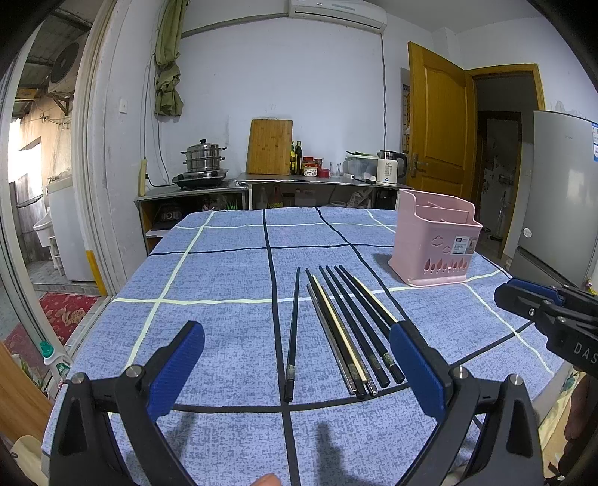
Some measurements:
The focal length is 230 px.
Operator: Which one is more distant from the lens: point column 240, row 66 or point column 339, row 239?
Robot: Point column 240, row 66
Operator: What distance separates point column 272, row 298 from the camera?
Robot: 304 mm
Operator: Please report the distance between the lens and point column 380, row 419.
Robot: 148 mm
Operator: distance point column 240, row 66 and point column 274, row 282
Robot: 1827 mm
Operator: Compute the depth of point column 303, row 88 in camera coordinates.
Robot: 1444 mm
Operator: Between point column 380, row 419 and point column 210, row 181, how far is it?
Robot: 1370 mm
Operator: distance from camera to point column 210, row 181?
Robot: 1247 mm
Operator: From where this photo was taken, how far away is point column 274, row 282?
Robot: 338 mm
